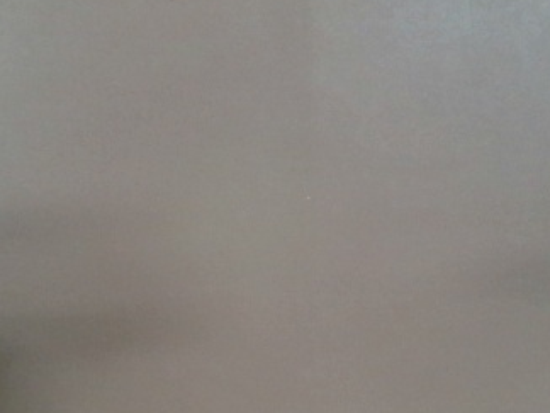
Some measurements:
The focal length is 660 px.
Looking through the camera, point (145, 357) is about 56.0 centimetres away.
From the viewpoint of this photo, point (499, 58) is 53.3 centimetres away.
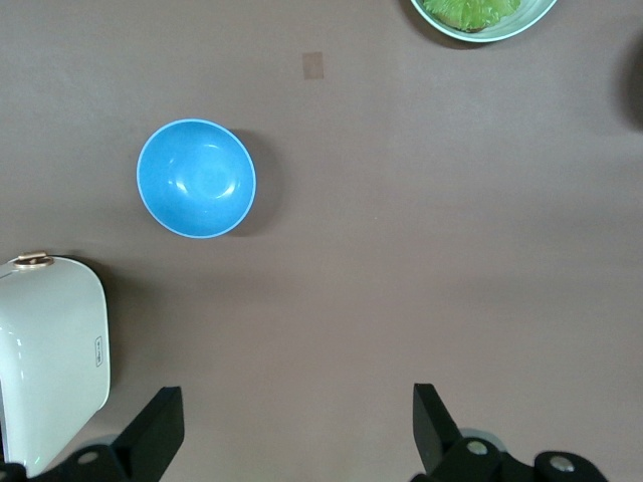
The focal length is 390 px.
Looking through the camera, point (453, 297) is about 53.7 centimetres away.
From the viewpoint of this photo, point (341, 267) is 52.5 centimetres away.
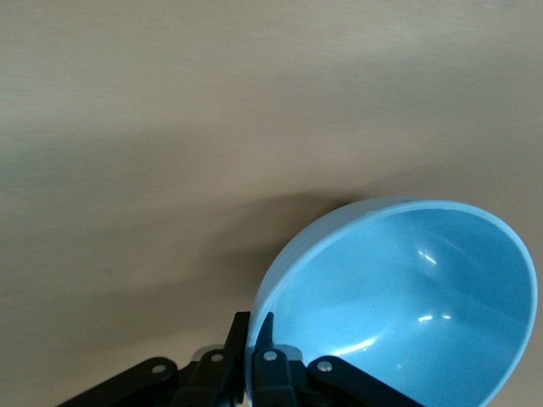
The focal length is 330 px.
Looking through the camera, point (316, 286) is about 17.3 centimetres away.
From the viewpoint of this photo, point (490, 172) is 19.4 centimetres away.
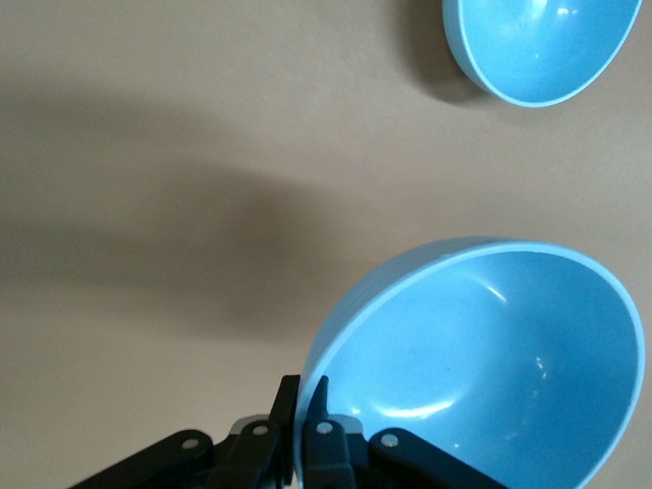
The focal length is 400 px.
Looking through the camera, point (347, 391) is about 16.7 centimetres away.
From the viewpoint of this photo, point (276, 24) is 25.2 centimetres away.
